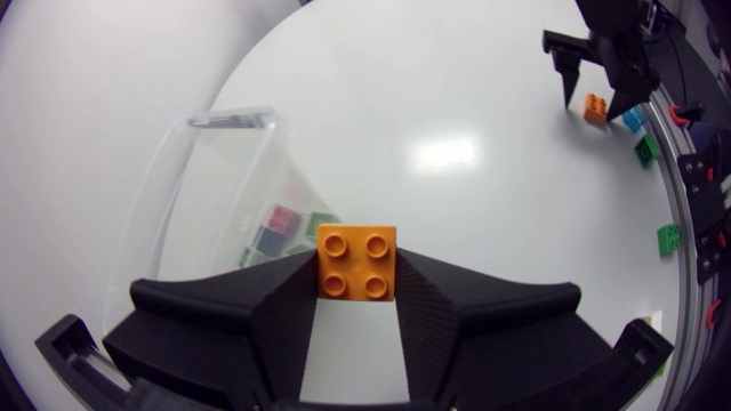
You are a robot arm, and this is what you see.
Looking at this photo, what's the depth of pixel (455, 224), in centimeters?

25.0

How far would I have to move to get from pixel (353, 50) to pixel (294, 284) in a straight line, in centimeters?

47.8

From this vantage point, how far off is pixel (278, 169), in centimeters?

14.6

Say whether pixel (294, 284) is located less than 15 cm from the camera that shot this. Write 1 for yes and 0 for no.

1

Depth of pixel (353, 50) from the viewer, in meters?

0.449

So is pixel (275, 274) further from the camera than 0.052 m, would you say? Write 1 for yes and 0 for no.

1

